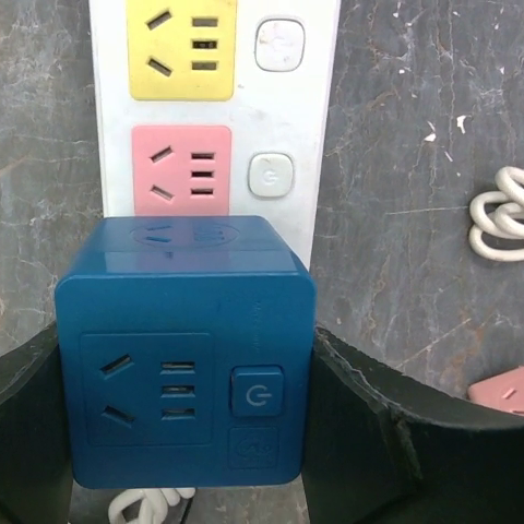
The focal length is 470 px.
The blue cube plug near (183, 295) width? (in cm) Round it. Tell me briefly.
Measured across, the blue cube plug near (183, 295) comes to 6 centimetres.
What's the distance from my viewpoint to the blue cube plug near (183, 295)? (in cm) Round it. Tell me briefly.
The blue cube plug near (183, 295) is at a depth of 10 centimetres.
